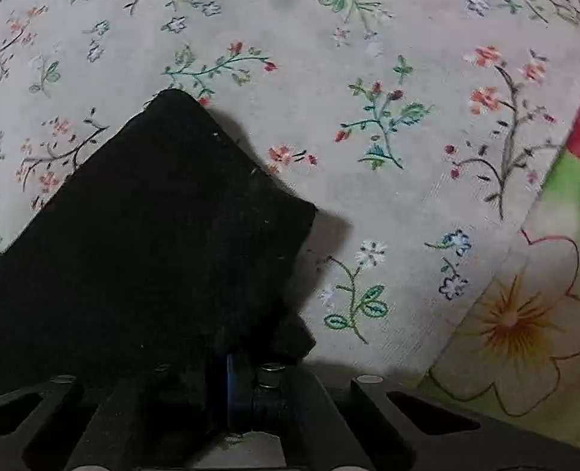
What's the camera's distance to the surface at (562, 430)? Answer in mm. Roughly is fine. Digits only. -> 119
For this image, determine the depth of the surface at (530, 131). Answer in mm. Roughly is fine. Digits only. -> 134
Does the surface at (250, 24) fall at a range of less than 80 mm from the camera? -> No
